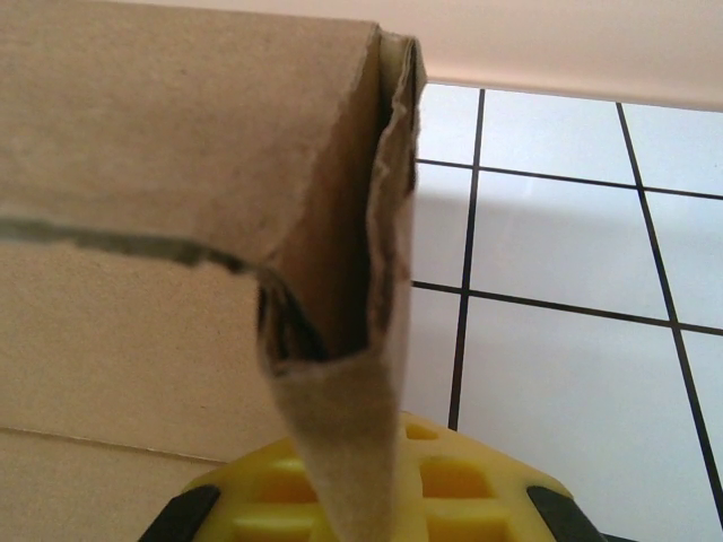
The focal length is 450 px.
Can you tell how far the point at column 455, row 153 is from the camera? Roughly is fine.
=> Roughly 30 centimetres.
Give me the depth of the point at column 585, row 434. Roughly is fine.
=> Roughly 18 centimetres.
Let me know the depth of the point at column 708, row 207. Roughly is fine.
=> Roughly 26 centimetres.
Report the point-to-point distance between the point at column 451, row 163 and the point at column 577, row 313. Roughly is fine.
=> Roughly 13 centimetres.
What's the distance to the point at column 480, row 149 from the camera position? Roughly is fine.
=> Roughly 30 centimetres.
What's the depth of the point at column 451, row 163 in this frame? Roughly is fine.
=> Roughly 29 centimetres.
